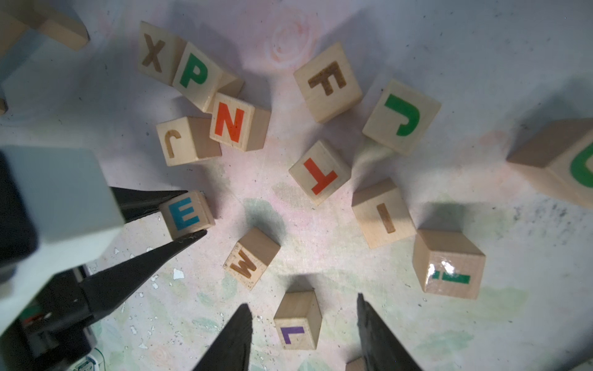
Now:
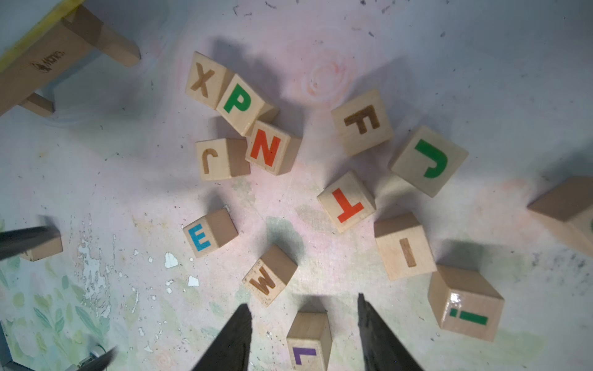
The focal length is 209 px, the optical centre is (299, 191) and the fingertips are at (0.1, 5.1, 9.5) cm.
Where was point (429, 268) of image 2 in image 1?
[409, 232]
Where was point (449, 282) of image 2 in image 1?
[430, 244]
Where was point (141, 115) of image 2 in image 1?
[100, 104]
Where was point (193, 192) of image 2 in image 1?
[165, 182]
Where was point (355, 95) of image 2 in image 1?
[318, 53]
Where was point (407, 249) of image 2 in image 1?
[385, 214]
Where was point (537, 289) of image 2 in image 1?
[519, 244]
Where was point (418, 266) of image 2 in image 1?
[397, 231]
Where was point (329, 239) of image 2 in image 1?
[309, 215]
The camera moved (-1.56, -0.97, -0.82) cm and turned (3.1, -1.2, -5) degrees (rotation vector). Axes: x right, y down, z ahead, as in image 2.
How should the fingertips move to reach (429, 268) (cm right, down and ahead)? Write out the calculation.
Same point in image 1: (409, 232)
Lens distortion: small
Without the rotation = (409, 232) rotated by (-3.1, 1.2, 5) degrees = (412, 254)
Parallax in x = 412 − 429 = -17 px
Pixels from centre = 412 − 299 = 113 px
Depth = (focal length × move right − pixels from centre × move ahead) ÷ parallax = (209 × (-1.56) − 113 × (-0.82)) ÷ (-17) = (-326.04 − (-92.66)) ÷ (-17) = -233.38 ÷ (-17) = 13.7 cm
Right of the camera ≈ 8.5 cm
Down from the camera ≈ 4.7 cm
From the fingertips = (right, down, depth) − fingertips = (8.5, 4.7, 13.7) − (0.1, 5.1, 9.5) = (8.4, -0.4, 4.2) cm
Would the fingertips close on that exact spot? no
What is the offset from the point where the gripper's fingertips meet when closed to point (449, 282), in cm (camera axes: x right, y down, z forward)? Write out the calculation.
Same point in image 1: (430, 244)
Lens distortion: small
Without the rotation = (430, 244) rotated by (-3.1, 1.2, 5) degrees = (433, 269)
Parallax in x = 433 − 449 = -16 px
Pixels from centre = 433 − 299 = 134 px
Depth = (focal length × move right − pixels from centre × move ahead) ÷ parallax = (209 × (-1.56) − 134 × (-0.82)) ÷ (-16) = (-326.04 − (-109.88)) ÷ (-16) = -216.16 ÷ (-16) = 13.5 cm
Right of the camera ≈ 9.7 cm
Down from the camera ≈ 5.4 cm
From the fingertips = (right, down, depth) − fingertips = (9.7, 5.4, 13.5) − (0.1, 5.1, 9.5) = (9.6, 0.3, 4.0) cm
Would the fingertips close on that exact spot? no
